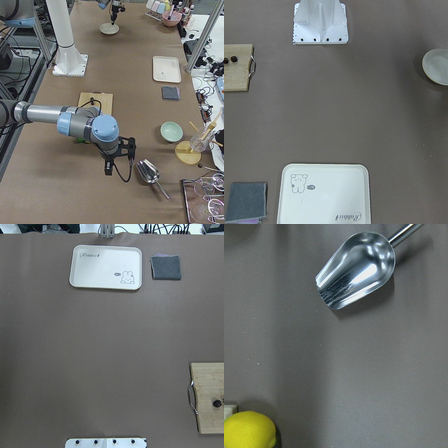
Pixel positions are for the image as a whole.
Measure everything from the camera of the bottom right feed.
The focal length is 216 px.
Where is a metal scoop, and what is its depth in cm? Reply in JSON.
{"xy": [359, 268], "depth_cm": 36.0}
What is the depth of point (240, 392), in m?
0.389
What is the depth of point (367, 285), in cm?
35.8
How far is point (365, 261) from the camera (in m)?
0.358
